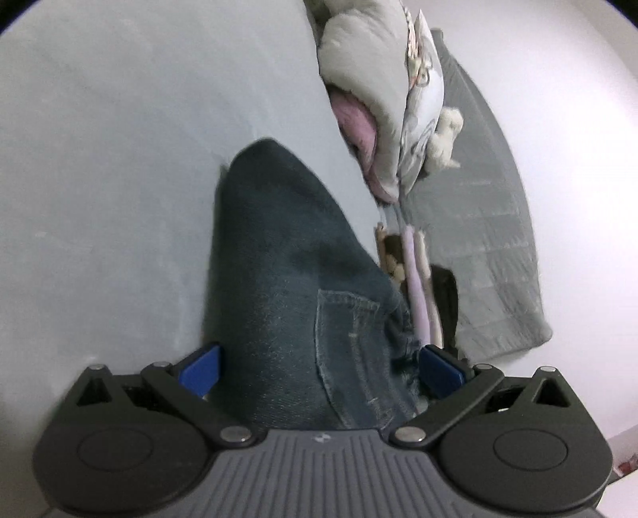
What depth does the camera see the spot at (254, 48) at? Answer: Roughly 0.261 m from the viewpoint.
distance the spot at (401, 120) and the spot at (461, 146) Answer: Estimated: 0.620 m.
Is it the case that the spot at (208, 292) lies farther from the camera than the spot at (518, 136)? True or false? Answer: false
